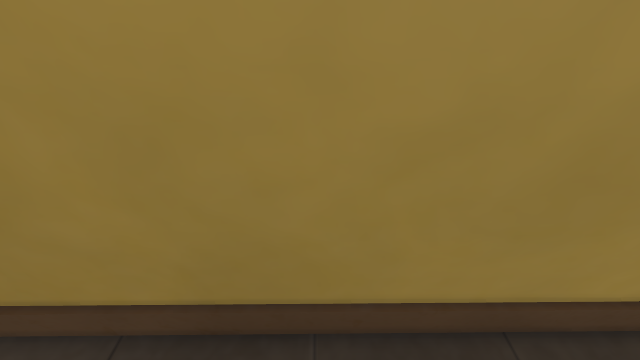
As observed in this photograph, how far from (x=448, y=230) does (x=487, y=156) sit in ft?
0.504

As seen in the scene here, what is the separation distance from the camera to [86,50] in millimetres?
259

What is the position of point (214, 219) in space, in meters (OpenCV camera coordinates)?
(-0.177, 0.066, 0.415)

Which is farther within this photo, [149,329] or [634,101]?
[149,329]

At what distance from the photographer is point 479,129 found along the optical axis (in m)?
0.320

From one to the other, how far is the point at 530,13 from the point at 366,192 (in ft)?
0.875

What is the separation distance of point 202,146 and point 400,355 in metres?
0.661

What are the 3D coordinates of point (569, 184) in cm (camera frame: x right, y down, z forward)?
(38.0, 0.7, 37.7)

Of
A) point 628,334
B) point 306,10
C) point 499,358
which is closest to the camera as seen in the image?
point 306,10

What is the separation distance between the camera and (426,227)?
433 millimetres

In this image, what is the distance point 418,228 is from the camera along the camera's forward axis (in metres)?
0.434

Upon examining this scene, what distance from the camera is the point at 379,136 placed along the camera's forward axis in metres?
0.324

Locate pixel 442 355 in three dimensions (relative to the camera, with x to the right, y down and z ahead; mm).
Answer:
(304, 435, 614)

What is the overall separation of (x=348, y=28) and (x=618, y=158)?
0.422 metres

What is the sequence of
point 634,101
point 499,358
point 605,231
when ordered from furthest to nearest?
point 499,358
point 605,231
point 634,101

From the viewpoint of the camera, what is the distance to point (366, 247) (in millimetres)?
465

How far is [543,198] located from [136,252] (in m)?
0.713

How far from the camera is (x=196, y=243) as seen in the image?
45.2 cm

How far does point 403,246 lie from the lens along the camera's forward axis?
0.464 metres

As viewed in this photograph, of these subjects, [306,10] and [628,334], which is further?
[628,334]

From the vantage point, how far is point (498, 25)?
0.250 meters

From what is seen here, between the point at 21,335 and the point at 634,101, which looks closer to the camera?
the point at 634,101

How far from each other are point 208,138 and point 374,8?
9.54 inches
